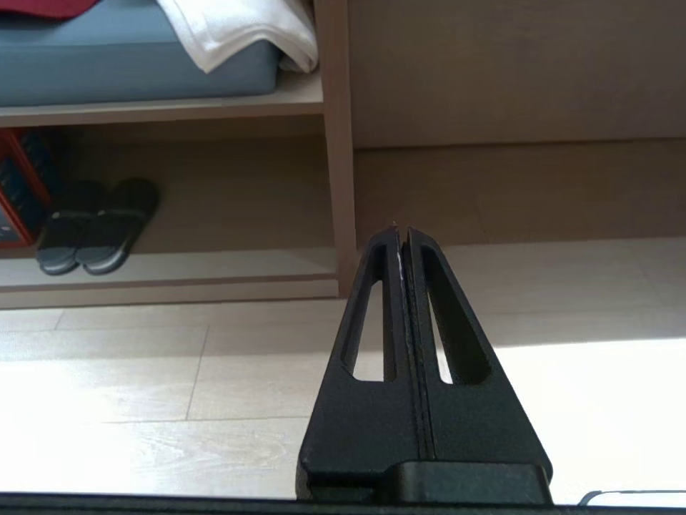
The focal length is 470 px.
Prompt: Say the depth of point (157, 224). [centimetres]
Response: 102.4

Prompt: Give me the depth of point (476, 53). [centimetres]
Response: 111.0

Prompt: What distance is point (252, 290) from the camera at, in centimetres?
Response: 92.9

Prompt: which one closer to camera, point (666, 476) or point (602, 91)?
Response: point (666, 476)

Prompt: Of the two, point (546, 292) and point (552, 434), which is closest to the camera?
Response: point (552, 434)

